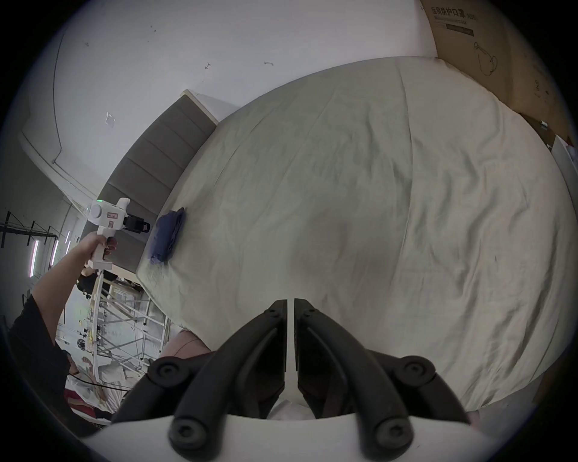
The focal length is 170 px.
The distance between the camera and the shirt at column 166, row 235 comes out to 435mm.
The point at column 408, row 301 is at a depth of 137mm.
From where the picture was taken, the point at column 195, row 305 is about 285mm away.
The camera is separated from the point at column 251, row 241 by 280mm.
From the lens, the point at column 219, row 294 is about 265mm away.
